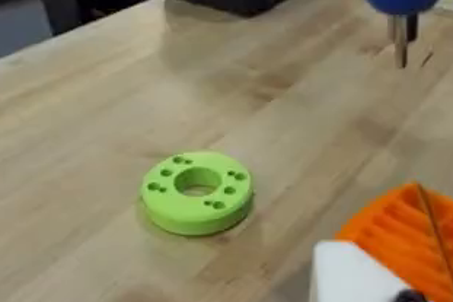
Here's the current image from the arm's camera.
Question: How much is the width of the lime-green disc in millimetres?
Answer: 88 mm

